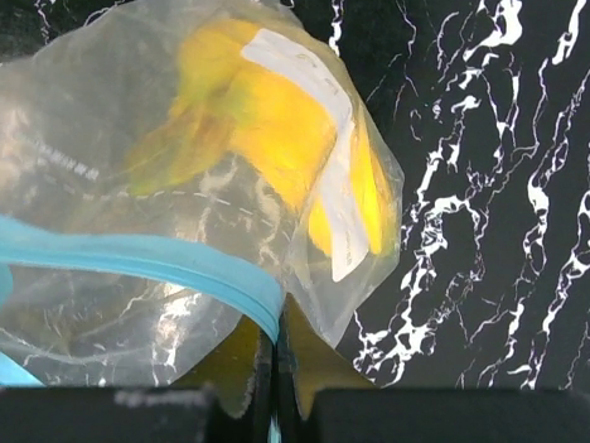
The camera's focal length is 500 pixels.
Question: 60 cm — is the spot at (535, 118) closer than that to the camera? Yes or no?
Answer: Yes.

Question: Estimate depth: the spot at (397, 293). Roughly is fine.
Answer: 40 cm.

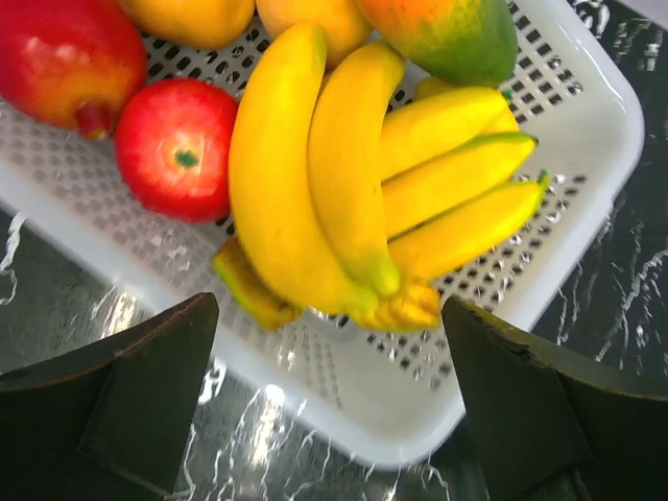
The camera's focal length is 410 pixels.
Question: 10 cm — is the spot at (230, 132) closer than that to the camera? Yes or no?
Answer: No.

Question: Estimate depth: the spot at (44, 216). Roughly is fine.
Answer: 17 cm.

